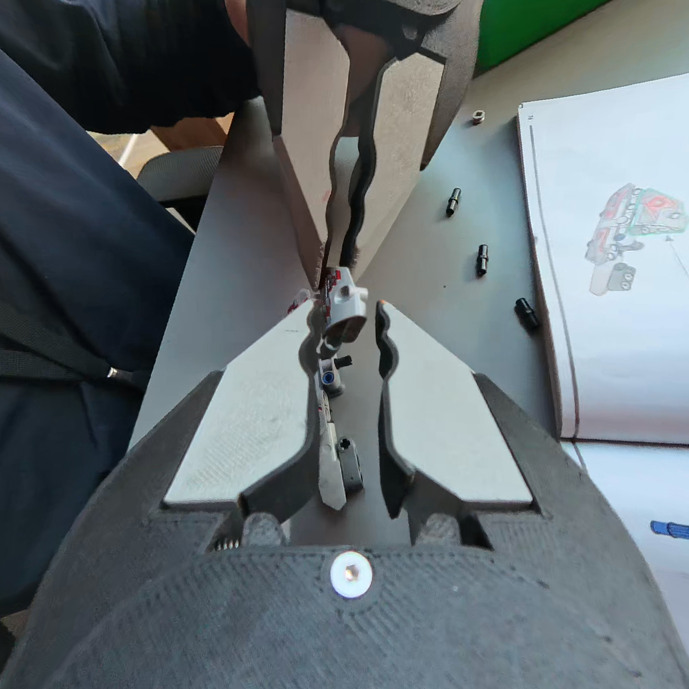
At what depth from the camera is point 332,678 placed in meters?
0.042

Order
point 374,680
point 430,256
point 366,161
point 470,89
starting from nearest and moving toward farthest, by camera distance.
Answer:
point 374,680 → point 366,161 → point 430,256 → point 470,89

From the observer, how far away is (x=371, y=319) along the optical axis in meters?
0.191

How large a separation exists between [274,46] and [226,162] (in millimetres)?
204

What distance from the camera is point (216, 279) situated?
0.812 ft

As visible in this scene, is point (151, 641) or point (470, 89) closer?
point (151, 641)

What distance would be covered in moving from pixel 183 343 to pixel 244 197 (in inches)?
4.96

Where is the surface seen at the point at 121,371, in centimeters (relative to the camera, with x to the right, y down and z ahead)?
(-15.8, 1.8, 24.8)

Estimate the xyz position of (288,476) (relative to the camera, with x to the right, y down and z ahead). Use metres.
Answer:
(-0.011, 0.026, 0.069)

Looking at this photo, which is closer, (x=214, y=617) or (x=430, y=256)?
(x=214, y=617)

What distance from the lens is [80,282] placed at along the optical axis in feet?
0.775

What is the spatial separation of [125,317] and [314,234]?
18.7 centimetres

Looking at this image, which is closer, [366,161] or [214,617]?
[214,617]

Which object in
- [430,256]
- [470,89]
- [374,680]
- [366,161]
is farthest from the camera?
[470,89]

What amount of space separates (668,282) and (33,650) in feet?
0.669

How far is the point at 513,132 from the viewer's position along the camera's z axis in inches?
8.16

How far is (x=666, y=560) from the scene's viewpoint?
0.338 ft

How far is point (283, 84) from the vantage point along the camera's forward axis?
0.126 meters

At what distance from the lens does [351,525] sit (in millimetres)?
154

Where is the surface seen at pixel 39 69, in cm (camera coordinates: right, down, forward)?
(-22.5, -20.4, 25.3)

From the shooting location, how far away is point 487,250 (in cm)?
17.8

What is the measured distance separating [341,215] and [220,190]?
0.415 feet

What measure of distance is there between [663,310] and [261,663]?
168 mm
